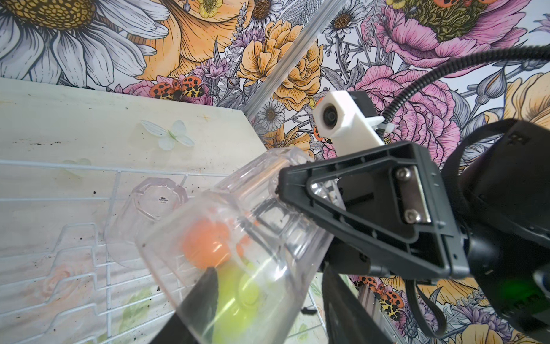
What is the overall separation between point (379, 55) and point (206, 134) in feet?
1.77

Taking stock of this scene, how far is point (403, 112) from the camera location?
1.859 ft

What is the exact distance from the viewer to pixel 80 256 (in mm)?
257

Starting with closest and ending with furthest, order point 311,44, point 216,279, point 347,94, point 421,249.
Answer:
point 216,279 → point 421,249 → point 347,94 → point 311,44

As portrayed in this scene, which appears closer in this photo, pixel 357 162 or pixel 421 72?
pixel 357 162

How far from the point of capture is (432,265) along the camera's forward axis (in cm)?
10.0

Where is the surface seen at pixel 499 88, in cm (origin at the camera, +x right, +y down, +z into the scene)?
(51.6, -18.0, 46.5)

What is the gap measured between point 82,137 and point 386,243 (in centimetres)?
45.8

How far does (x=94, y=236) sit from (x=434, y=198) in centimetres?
38.5

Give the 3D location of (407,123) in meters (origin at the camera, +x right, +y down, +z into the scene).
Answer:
(0.372, -0.128, 0.566)

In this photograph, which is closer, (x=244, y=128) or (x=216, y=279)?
(x=216, y=279)

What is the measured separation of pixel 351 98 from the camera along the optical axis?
0.566ft

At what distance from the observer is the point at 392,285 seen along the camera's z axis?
2.127ft

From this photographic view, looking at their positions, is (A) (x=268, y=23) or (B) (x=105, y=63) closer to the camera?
(B) (x=105, y=63)

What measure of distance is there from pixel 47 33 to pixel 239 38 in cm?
37.2

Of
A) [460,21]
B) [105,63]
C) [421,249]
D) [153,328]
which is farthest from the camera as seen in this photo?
[460,21]

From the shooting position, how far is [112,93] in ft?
1.38

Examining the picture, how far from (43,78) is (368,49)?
0.76 meters

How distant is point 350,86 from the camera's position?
24.64 inches

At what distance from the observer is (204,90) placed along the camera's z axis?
0.61 m

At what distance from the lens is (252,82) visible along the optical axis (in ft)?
2.35

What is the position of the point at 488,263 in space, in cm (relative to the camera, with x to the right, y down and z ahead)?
(16.7, 6.7, 16.3)

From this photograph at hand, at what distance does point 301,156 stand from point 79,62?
1.604 ft
